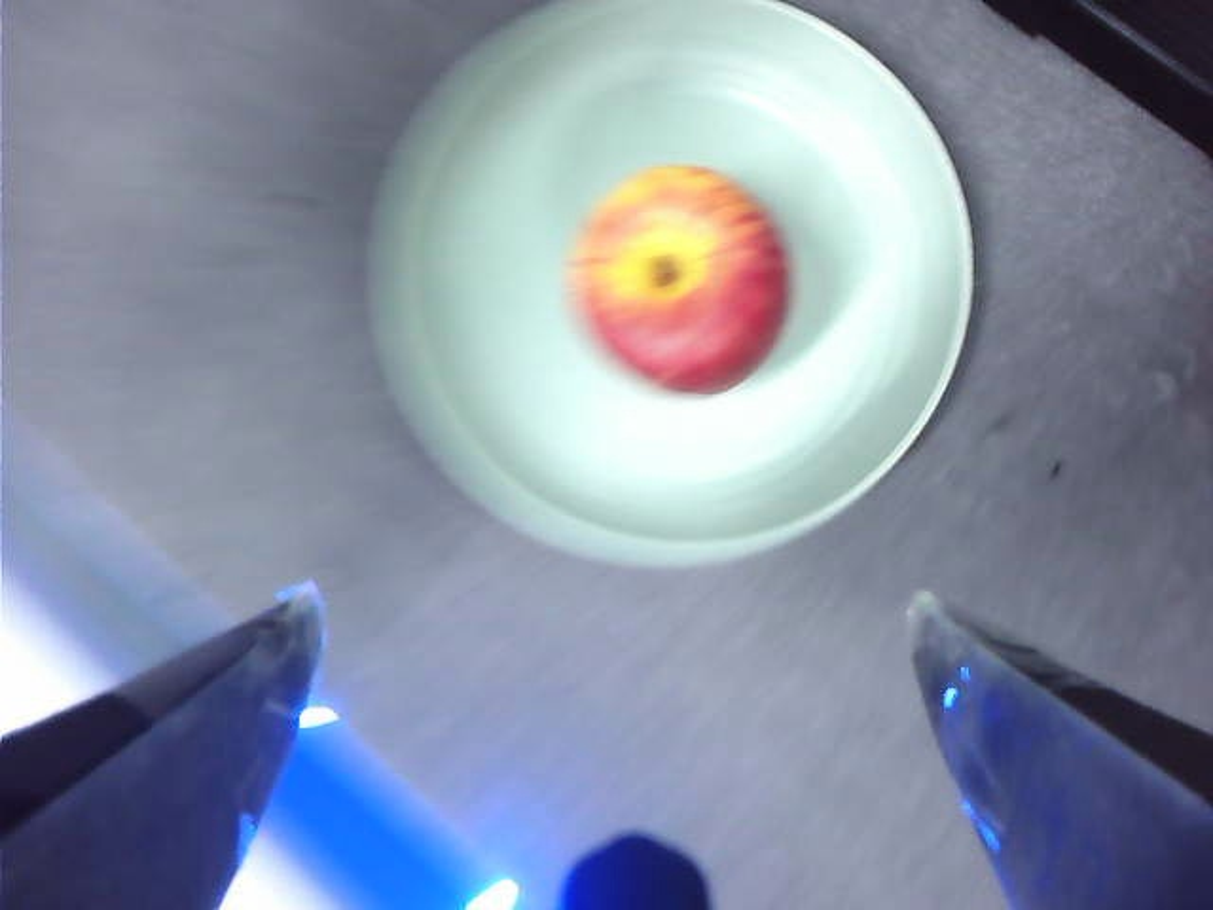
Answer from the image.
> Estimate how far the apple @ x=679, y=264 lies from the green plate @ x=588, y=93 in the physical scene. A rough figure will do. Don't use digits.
eleven centimetres
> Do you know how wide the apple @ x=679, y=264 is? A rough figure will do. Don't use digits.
seven centimetres
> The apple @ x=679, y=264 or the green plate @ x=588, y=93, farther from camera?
the green plate
